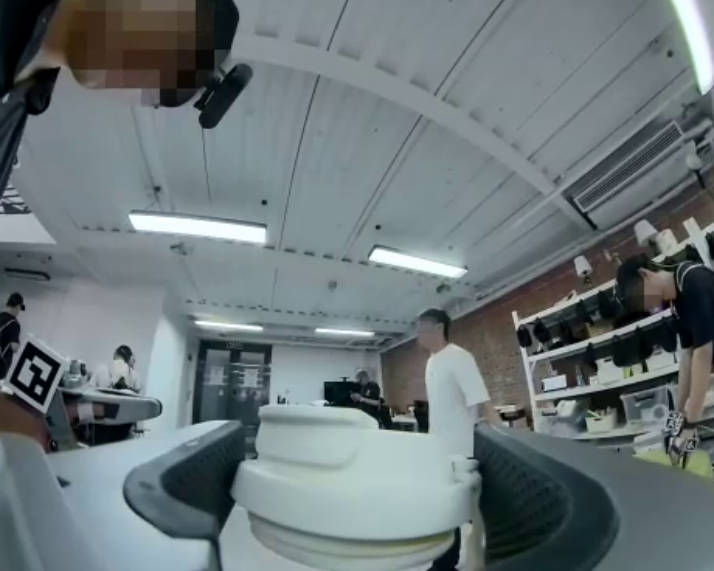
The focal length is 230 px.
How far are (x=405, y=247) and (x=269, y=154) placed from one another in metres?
1.83

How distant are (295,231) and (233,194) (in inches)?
30.13

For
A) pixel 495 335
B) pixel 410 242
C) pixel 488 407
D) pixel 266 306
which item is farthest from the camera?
pixel 266 306

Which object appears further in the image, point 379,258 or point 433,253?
point 433,253

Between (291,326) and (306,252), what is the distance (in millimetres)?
2673

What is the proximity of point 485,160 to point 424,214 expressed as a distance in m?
0.80

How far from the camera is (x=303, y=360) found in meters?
5.40

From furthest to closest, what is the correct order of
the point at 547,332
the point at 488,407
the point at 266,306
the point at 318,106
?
1. the point at 266,306
2. the point at 547,332
3. the point at 318,106
4. the point at 488,407

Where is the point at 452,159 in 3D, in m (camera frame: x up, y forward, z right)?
(1.066, 1.779, 0.786)

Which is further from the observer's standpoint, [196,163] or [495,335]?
[495,335]

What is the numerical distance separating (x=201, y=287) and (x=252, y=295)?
86.2 cm

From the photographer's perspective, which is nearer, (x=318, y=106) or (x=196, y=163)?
(x=318, y=106)

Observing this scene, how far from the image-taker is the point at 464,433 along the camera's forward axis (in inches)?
42.78

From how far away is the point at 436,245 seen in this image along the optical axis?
2.85 meters

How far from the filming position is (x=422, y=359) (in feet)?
15.51

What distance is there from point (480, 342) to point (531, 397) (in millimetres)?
1543

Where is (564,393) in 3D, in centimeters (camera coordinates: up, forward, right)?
(-101.3, 170.4, 204.6)

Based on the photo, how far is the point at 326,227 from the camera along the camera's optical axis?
2.51 metres

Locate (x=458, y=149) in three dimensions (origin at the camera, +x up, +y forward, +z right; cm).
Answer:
(111.0, 169.6, 81.1)

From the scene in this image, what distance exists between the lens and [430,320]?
1.42 meters

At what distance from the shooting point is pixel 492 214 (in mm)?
2327

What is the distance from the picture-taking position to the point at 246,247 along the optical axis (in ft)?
8.78

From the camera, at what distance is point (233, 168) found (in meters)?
1.75
